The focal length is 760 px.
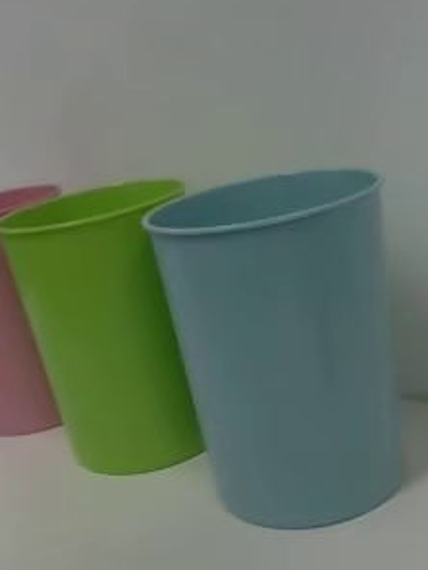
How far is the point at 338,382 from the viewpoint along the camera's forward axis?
49.0 centimetres

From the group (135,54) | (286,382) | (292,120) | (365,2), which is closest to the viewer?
(286,382)

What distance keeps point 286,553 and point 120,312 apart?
22.5 cm

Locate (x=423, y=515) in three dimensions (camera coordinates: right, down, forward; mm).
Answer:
(145, 159, 505)

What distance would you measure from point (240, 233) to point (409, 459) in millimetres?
248

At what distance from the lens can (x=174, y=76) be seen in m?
0.72

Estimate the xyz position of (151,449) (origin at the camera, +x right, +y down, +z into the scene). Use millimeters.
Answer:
(-53, 140, 634)

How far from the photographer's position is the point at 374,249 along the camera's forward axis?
0.49m

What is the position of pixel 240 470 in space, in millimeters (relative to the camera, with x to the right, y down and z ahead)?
(18, 132, 525)

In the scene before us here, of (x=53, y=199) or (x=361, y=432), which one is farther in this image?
(x=53, y=199)

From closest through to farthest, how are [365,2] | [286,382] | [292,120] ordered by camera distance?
[286,382] < [365,2] < [292,120]

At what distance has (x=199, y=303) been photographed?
49.0 cm

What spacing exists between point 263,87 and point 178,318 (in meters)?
0.25

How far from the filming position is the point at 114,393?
2.027ft

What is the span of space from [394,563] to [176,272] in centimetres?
23.3

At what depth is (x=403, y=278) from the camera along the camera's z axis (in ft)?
2.10

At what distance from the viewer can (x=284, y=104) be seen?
658 millimetres

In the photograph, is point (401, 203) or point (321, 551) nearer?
point (321, 551)

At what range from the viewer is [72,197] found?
2.384 feet

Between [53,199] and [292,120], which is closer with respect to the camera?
[292,120]

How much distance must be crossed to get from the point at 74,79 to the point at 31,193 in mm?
128

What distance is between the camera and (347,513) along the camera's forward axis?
514mm

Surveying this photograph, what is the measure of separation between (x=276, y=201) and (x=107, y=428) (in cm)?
23.3
